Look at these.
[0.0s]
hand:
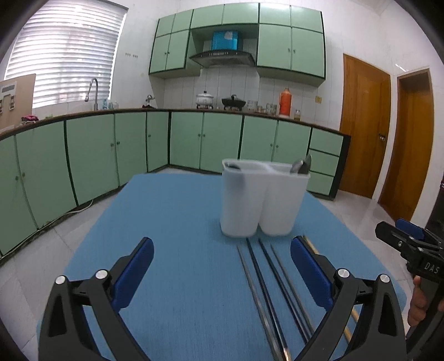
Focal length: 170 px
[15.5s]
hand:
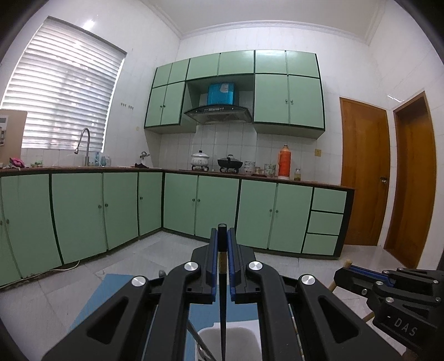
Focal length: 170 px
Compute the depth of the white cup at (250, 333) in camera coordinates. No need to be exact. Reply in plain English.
The camera sees the white cup at (250, 333) at a depth of 15 cm.
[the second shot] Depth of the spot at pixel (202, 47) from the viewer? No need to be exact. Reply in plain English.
The spot at pixel (202, 47) lies at roughly 220 cm from the camera.
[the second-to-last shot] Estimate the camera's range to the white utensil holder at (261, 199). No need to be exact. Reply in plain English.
The distance from the camera to the white utensil holder at (261, 199) is 27 cm.
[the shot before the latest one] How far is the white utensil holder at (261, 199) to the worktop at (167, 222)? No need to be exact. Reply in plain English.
A straight line from the white utensil holder at (261, 199) to the worktop at (167, 222) would be 18 cm long.
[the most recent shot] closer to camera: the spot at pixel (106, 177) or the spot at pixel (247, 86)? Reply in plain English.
In the comparison between the spot at pixel (106, 177) and the spot at pixel (247, 86), the closer to the camera is the spot at pixel (106, 177).
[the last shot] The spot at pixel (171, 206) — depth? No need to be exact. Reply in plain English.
The camera is separated from the spot at pixel (171, 206) by 196 cm.
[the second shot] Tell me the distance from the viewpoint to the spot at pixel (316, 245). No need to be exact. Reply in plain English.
The scene depth at the spot at pixel (316, 245) is 147 cm.
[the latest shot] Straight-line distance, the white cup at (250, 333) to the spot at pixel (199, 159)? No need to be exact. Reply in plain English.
The estimated distance from the spot at pixel (199, 159) to the white cup at (250, 333) is 195 cm.
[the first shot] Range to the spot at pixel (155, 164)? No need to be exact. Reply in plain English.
The photo places the spot at pixel (155, 164) at a depth of 193 cm.
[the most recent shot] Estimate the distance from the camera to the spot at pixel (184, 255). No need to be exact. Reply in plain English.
The distance between the lens and the spot at pixel (184, 255) is 150 cm.
